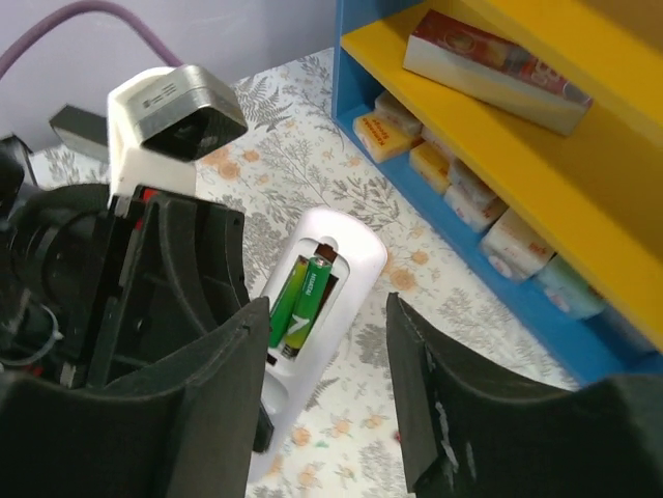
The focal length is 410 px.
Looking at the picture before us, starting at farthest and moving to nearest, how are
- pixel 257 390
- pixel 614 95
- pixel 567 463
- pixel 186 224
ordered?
pixel 614 95 → pixel 186 224 → pixel 257 390 → pixel 567 463

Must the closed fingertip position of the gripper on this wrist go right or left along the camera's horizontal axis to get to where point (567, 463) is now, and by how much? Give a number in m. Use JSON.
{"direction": "right", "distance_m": 0.026}

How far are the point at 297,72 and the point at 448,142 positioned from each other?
0.346 meters

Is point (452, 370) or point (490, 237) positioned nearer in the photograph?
point (452, 370)

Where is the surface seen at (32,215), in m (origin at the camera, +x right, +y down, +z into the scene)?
(-0.151, -0.019, 0.203)

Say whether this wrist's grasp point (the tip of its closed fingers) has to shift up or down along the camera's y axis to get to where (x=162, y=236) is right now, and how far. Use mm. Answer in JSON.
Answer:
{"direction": "up", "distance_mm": 27}

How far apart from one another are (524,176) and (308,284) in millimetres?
311

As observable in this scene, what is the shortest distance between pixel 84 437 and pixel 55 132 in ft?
2.083

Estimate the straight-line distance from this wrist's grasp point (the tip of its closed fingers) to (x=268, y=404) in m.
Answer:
0.070

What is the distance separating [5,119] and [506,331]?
0.702 metres

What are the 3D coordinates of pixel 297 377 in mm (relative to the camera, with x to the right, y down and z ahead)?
(-15, 55, 183)

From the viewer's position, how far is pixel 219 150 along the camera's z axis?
22.83 inches

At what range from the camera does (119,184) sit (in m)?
0.180

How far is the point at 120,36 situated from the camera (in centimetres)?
53.5

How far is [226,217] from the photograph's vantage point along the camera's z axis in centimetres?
22.1

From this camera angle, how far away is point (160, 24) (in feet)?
1.801

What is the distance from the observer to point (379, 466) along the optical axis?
40.5 centimetres

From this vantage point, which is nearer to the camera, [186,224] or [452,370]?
[452,370]

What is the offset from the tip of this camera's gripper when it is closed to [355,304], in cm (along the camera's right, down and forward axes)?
(1.2, 0.3, 2.9)

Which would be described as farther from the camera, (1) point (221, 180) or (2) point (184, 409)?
(1) point (221, 180)

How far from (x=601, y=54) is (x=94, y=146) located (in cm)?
56.0

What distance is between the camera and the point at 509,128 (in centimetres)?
42.8

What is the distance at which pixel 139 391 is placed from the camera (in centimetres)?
6.6

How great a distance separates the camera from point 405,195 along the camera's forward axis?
551mm

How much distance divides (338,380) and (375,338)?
63mm

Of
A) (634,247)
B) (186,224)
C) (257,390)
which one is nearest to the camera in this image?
(257,390)

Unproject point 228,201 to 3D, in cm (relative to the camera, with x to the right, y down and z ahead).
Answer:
(-13.8, -6.9, 54.2)
